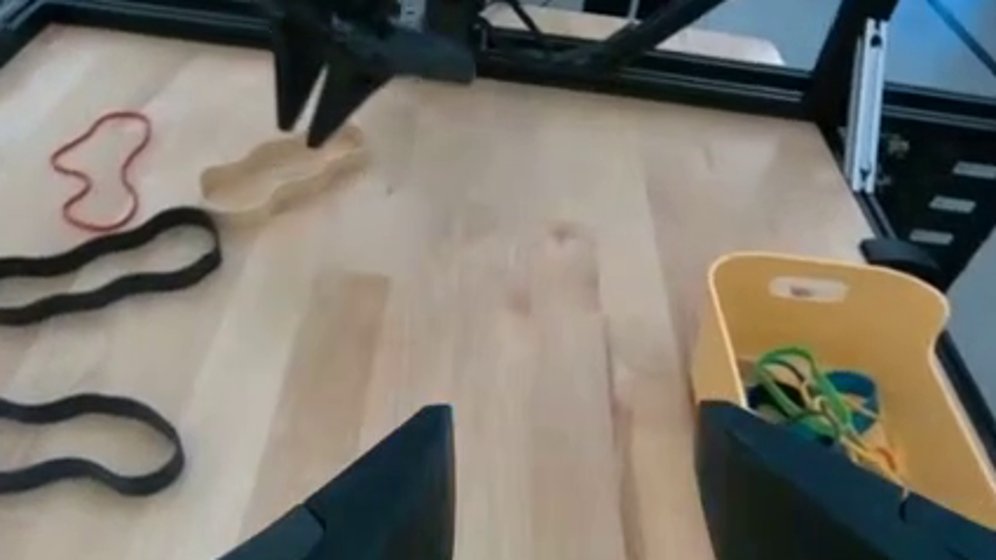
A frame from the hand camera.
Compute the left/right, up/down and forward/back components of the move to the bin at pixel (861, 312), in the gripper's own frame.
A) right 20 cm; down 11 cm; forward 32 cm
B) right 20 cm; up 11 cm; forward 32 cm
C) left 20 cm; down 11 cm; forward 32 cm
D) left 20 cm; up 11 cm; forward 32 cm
A) right 20 cm; down 11 cm; forward 32 cm
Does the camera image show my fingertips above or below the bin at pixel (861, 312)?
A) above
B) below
B) below
